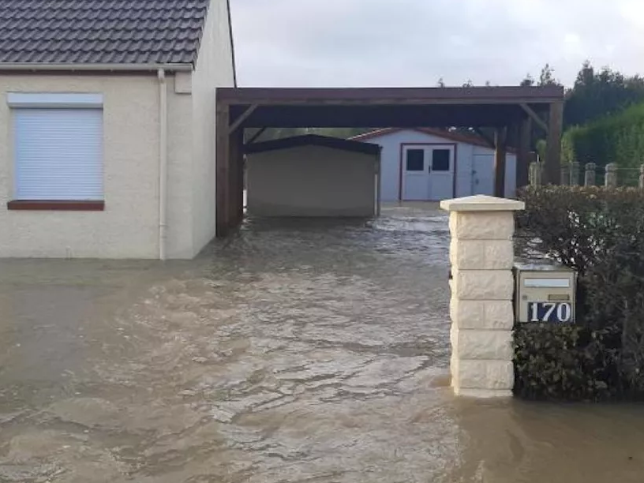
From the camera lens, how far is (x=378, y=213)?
24618mm

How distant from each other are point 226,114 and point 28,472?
11828mm

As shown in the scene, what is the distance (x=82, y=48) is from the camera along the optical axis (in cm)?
1265

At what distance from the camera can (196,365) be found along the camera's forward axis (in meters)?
6.50

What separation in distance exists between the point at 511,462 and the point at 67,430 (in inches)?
105

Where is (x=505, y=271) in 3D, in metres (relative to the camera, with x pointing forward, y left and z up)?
(5.73, -1.26, -0.20)

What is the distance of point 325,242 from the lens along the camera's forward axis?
53.8 feet

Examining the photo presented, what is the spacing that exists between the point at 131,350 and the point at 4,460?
2.52m

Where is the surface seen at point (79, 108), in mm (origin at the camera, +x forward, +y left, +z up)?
(12673, 3883, 2131)

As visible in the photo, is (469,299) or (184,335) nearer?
(469,299)

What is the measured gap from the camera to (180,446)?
4774 millimetres

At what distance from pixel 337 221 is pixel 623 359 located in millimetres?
16829

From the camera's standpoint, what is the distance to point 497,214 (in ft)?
18.7

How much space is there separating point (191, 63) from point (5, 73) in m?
3.00

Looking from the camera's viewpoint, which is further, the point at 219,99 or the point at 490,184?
the point at 490,184

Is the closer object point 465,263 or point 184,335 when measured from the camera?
point 465,263

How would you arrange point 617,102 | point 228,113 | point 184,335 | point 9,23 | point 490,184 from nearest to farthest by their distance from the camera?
point 184,335 → point 9,23 → point 228,113 → point 490,184 → point 617,102

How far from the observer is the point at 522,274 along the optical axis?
5704 millimetres

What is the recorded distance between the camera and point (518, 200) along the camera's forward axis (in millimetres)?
5964

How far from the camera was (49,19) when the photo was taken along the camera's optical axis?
1344 cm

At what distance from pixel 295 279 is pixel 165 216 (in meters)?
2.81

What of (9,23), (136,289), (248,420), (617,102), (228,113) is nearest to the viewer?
(248,420)

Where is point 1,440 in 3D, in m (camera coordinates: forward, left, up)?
(4.76, 1.93, -1.20)
